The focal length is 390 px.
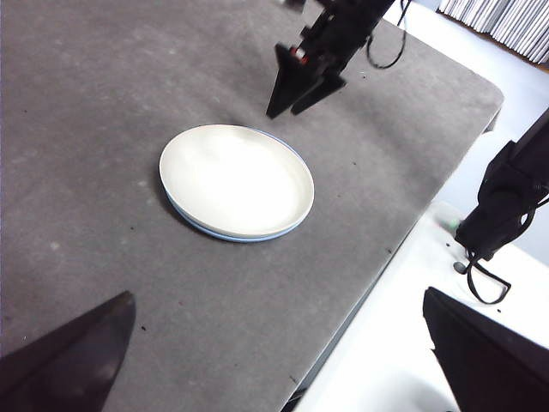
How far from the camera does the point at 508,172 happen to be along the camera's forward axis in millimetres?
474

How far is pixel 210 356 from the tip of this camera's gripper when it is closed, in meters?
0.304

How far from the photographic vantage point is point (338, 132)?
2.196ft

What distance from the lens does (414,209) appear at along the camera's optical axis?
1.960 ft

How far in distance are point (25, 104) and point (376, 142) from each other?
1.754 ft

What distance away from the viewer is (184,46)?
71.4cm

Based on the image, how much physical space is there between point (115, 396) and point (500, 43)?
3.474 meters

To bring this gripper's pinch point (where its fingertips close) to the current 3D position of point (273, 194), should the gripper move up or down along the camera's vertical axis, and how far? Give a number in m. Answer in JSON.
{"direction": "up", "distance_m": 0.046}

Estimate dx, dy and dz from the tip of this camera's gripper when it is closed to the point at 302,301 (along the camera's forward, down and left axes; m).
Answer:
(0.333, 0.082, -0.024)

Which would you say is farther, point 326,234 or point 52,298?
point 326,234

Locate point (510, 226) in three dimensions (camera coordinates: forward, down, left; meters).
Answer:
(0.486, 0.024, -0.285)

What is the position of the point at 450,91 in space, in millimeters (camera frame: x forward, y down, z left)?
(846, -249, -367)

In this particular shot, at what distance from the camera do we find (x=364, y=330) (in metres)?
0.453

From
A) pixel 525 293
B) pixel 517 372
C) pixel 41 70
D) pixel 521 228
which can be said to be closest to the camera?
pixel 517 372

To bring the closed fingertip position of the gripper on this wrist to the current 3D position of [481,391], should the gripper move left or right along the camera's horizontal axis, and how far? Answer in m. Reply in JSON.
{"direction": "right", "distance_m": 0.046}

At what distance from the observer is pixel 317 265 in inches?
19.37

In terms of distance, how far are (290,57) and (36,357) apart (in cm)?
48.2

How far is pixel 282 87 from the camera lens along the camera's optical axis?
537 mm

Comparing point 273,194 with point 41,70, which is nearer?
point 273,194

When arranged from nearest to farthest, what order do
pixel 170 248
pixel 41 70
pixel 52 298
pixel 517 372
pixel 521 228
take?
pixel 517 372
pixel 52 298
pixel 170 248
pixel 521 228
pixel 41 70

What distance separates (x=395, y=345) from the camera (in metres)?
0.449

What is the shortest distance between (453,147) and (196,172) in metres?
0.480

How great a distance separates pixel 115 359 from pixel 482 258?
55.7 centimetres

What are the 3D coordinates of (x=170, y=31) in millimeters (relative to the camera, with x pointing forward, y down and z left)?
(731, -327, 207)

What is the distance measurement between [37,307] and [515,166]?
0.544 metres

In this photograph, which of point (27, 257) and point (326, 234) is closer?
point (27, 257)

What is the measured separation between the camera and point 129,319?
4.69 inches
